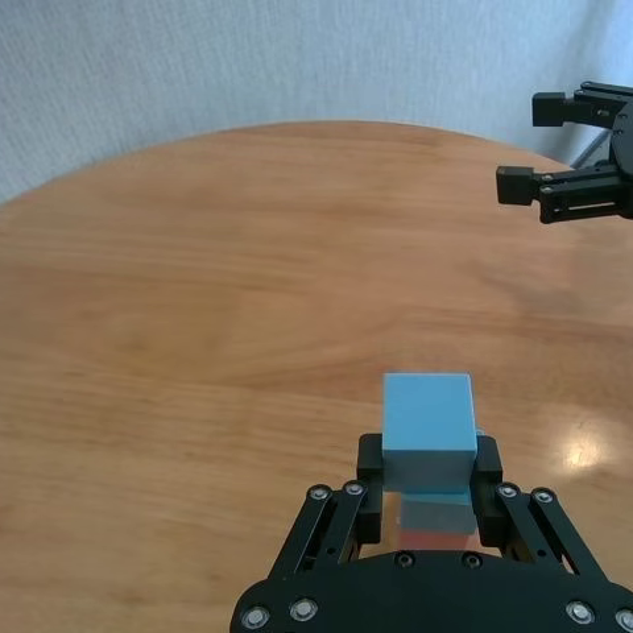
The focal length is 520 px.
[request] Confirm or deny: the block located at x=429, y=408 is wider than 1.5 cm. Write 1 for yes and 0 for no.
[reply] 1
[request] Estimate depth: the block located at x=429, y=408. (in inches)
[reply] 6.8
